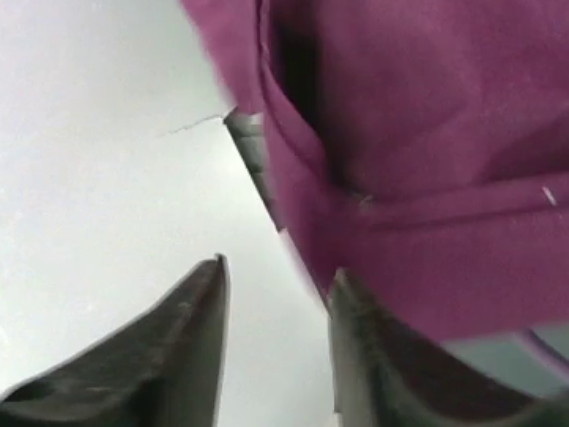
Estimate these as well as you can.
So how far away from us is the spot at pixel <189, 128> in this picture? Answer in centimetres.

About 39.1 centimetres

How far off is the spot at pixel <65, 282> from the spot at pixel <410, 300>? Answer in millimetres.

About 228 millimetres

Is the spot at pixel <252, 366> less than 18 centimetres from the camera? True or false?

False

